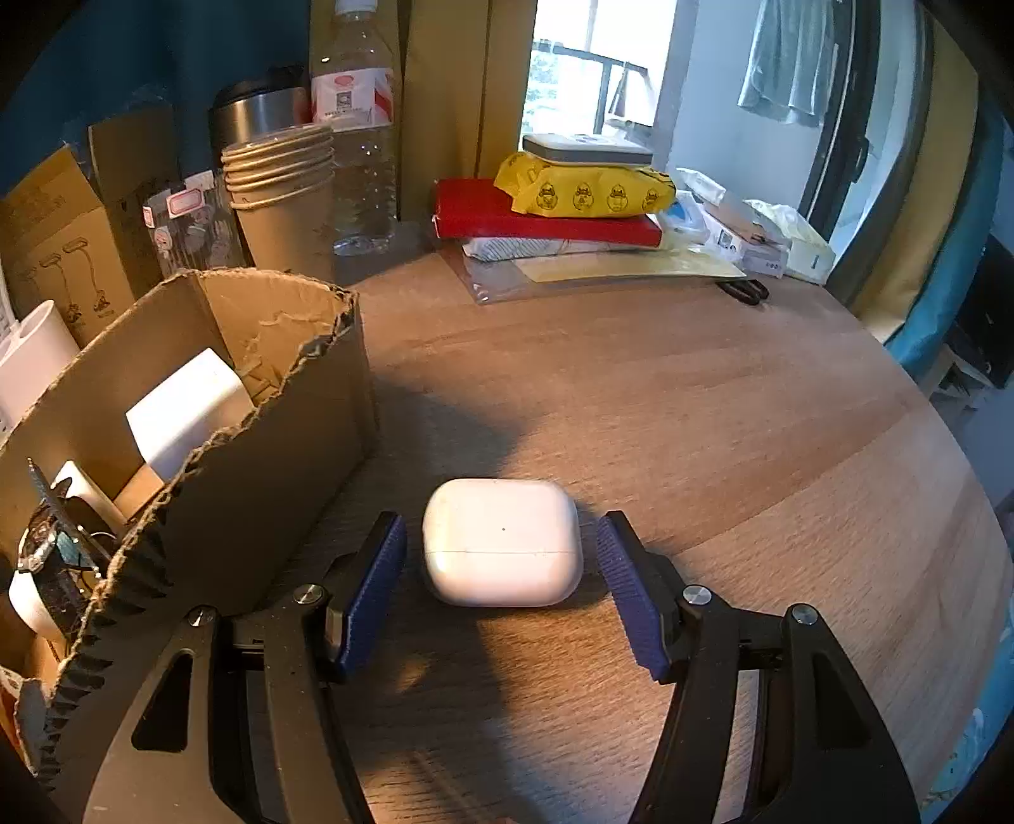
Confirm or deny: the white earbud case is wider than 10 cm.
no
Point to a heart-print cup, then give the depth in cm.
This image doesn't seem to have a heart-print cup in it.
